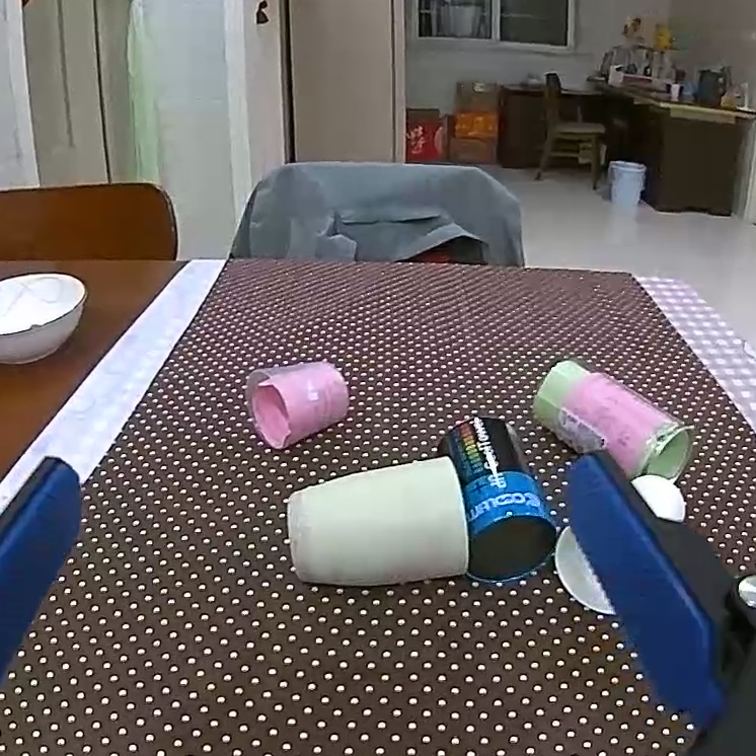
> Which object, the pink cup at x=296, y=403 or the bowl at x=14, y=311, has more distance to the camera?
bowl
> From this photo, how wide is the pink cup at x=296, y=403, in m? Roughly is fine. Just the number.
0.08
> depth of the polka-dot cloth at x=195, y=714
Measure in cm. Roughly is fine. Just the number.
28
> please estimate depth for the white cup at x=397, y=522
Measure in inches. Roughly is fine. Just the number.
14
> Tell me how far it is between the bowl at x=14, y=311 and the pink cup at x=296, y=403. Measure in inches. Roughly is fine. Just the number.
17
